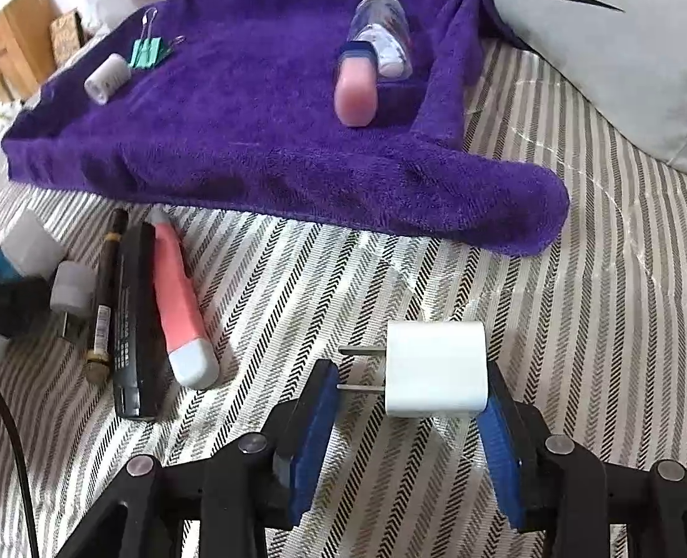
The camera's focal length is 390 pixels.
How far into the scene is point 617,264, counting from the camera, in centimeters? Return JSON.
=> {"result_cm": 12.9}
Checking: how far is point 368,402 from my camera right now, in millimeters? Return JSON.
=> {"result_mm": 120}
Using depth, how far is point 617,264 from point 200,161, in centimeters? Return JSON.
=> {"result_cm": 17.4}
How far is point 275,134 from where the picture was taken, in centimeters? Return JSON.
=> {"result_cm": 18.3}
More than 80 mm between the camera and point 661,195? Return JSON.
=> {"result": true}
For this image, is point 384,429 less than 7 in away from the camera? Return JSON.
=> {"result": true}
